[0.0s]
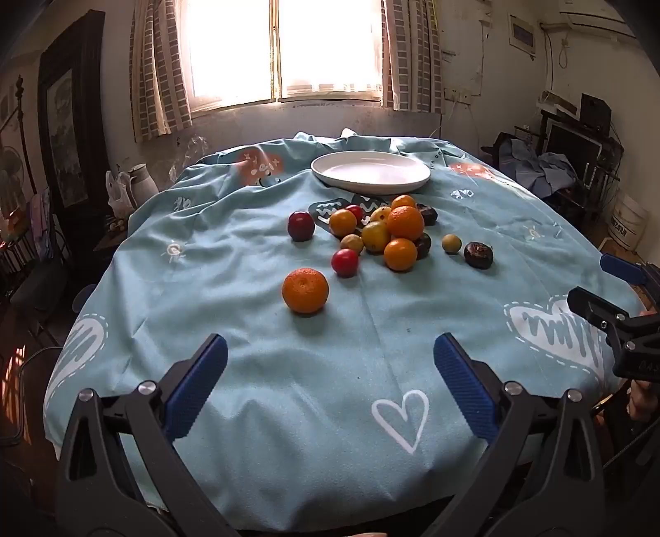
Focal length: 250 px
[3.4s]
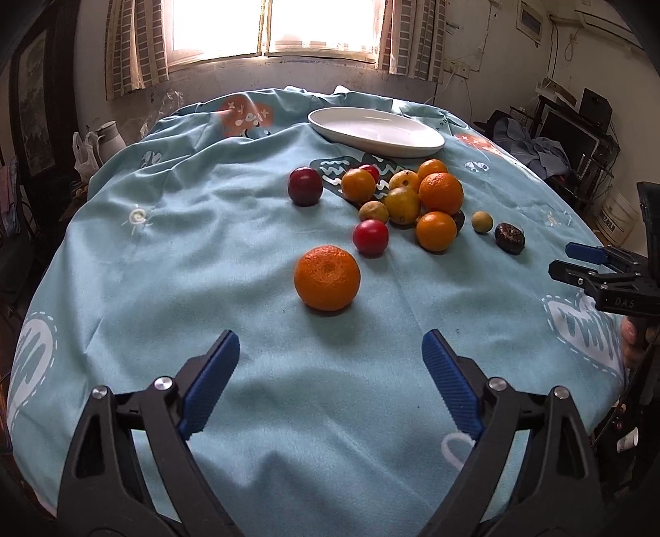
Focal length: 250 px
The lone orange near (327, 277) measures 4.5 centimeters across.
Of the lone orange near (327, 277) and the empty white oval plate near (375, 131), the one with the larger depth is the empty white oval plate.
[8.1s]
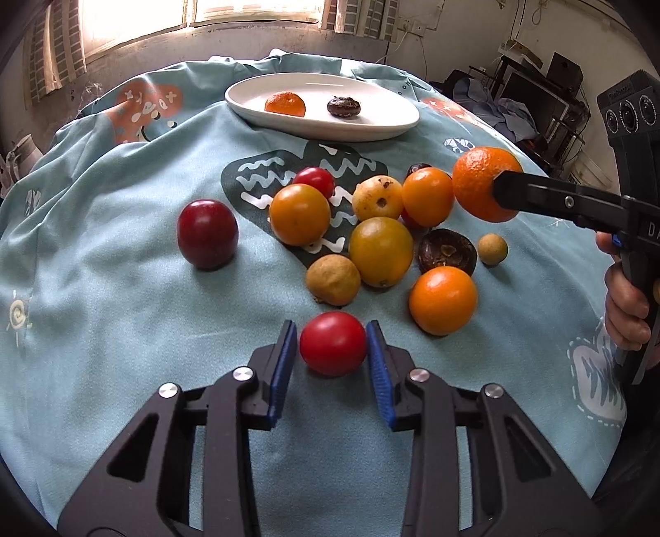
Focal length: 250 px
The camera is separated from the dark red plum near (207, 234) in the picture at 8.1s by 12.4 centimeters.
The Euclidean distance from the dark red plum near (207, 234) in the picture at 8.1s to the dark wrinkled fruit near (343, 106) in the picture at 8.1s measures 24.4 centimeters.
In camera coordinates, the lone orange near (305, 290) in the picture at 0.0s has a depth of 23.1 centimeters.
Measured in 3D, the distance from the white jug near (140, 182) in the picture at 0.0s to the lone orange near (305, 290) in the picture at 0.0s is 102.9 centimeters.
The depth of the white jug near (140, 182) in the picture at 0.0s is 80.7 centimeters.
